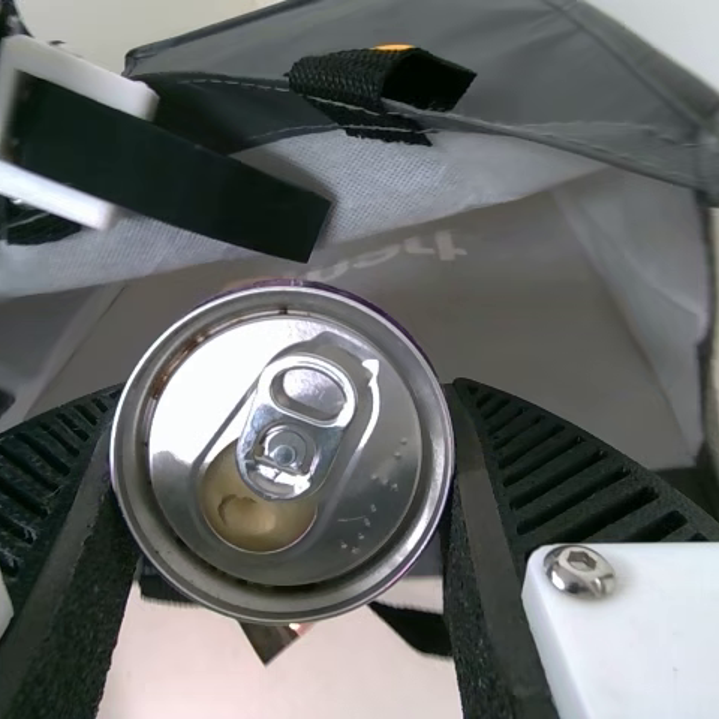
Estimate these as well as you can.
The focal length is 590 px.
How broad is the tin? approx. 2in
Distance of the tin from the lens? approx. 4in
